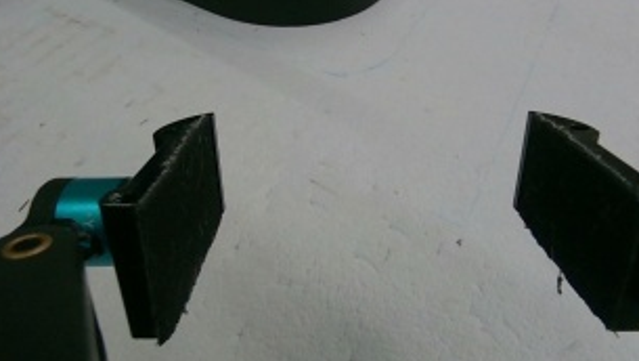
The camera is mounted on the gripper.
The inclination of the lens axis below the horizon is 52°.
